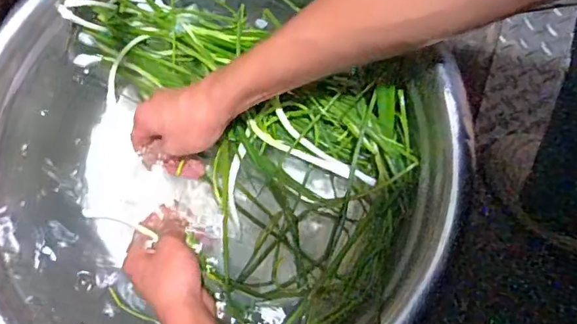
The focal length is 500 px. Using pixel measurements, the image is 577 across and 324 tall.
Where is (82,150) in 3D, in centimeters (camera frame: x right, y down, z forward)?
(-22.4, -1.3, 51.0)

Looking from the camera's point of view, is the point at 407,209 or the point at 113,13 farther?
the point at 113,13

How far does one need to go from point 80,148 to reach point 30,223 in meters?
0.095

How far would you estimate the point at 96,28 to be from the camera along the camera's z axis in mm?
528

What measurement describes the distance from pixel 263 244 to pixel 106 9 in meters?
0.307

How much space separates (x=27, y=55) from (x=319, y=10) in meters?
0.323

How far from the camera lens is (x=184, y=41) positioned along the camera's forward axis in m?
0.536

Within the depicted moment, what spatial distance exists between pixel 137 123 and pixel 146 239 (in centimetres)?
12.1

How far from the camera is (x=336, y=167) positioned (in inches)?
20.14

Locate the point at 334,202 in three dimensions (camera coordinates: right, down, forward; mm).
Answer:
(43, 42, 527)

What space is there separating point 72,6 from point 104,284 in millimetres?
295

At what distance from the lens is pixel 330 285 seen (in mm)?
495

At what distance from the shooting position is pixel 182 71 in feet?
1.756

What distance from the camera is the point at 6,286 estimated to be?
0.439m

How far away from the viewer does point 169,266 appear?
0.446 metres

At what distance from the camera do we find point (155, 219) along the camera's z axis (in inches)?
20.08

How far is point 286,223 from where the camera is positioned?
0.508 m

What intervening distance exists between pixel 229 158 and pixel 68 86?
195 millimetres

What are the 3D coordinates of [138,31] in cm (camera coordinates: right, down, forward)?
(-16.9, -14.6, 53.7)
